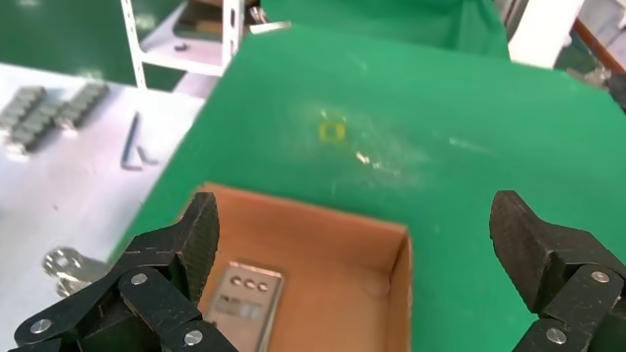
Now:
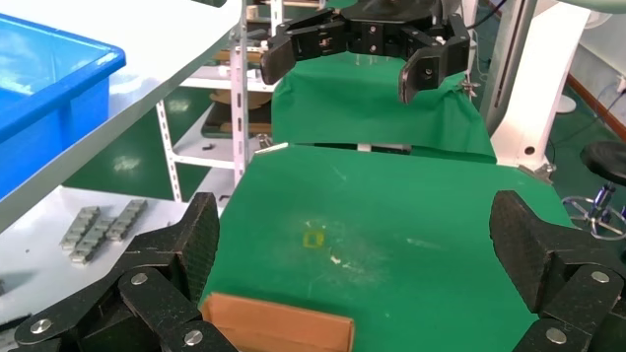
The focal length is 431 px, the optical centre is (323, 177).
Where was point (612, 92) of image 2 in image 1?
[612, 28]
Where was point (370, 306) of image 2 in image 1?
[413, 215]
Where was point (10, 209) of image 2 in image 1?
out of view
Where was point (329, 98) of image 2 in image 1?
out of view
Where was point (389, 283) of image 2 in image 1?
[435, 189]
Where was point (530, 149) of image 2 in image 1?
hidden
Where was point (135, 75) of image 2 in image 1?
out of view
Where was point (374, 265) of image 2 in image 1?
[412, 167]
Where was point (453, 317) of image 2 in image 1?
hidden
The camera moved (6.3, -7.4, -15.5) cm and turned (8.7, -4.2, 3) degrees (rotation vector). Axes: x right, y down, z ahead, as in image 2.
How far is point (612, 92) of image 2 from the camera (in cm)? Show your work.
In image 1: (612, 28)
Lens distortion: small
Without the rotation = (612, 28) rotated by (-8.7, 4.2, -3) degrees = (639, 77)
Shift in x = 639 - 612 = 27 px
Pixels from centre = 639 - 323 = 316 px
Depth = (focal length * move right - pixels from centre * move ahead) / shift = (431 * 6.3 - 316 * (-15.5)) / 27 = (2715.3 - (-4898)) / 27 = 7613.3 / 27 = 282.0 cm
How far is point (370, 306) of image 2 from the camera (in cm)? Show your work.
In image 1: (413, 215)
Lens distortion: small
Without the rotation = (413, 215) rotated by (-8.7, 4.2, -3) degrees = (453, 278)
Shift in x = 453 - 370 = 83 px
Pixels from centre = 453 - 323 = 130 px
Depth = (focal length * move right - pixels from centre * move ahead) / shift = (431 * 6.3 - 130 * (-15.5)) / 83 = (2715.3 - (-2015)) / 83 = 4730.3 / 83 = 57.0 cm
